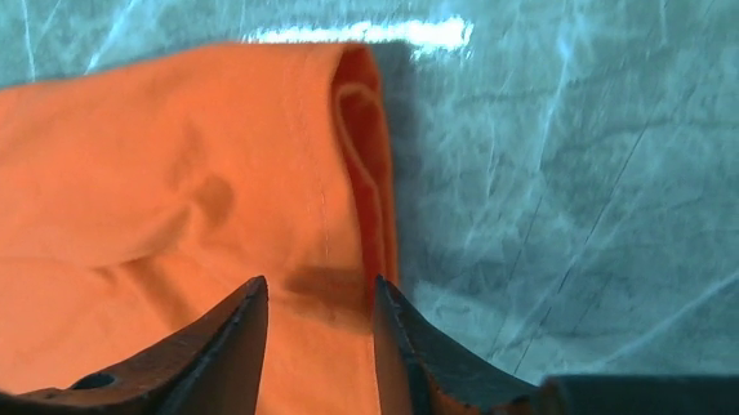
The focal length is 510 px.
From the hand's current position, the fabric @ (92, 209) is to the left.
The fabric @ (92, 209) is at a depth of 0.21 m.
